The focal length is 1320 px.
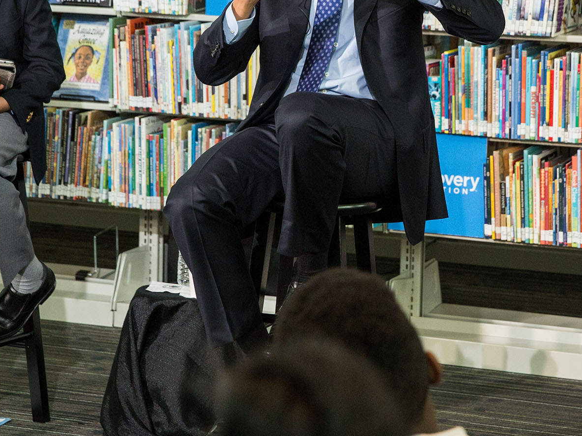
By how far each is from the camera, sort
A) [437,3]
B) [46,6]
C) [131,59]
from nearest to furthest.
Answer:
[437,3] → [46,6] → [131,59]

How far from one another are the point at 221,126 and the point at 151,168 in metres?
0.30

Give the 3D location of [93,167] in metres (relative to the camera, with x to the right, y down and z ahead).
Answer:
(-0.71, -0.19, 4.83)

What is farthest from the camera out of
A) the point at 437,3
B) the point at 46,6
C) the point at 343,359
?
the point at 46,6

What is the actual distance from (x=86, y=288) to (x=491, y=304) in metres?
1.50

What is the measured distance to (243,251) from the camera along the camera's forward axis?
3287 mm

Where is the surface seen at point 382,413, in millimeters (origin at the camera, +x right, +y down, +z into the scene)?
(64, 136, 926)

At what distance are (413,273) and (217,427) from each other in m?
1.26

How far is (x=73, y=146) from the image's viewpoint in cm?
485

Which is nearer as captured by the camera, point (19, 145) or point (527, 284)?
point (19, 145)

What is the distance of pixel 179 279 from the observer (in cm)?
402

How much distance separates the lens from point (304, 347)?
96 cm

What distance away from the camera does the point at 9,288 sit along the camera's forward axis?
12.1 feet

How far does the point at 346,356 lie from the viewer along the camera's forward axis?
37.8 inches

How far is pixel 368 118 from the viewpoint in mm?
3238

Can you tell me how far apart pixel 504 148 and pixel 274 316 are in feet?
4.26

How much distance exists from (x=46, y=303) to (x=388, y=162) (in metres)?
2.00

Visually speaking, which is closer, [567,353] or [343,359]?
[343,359]

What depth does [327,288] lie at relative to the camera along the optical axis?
1.47 metres

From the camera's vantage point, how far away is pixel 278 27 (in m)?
3.44

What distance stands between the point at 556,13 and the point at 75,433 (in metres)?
1.93

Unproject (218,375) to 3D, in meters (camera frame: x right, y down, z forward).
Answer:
(-0.19, 0.41, 3.49)

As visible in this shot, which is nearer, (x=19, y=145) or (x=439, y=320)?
(x=19, y=145)
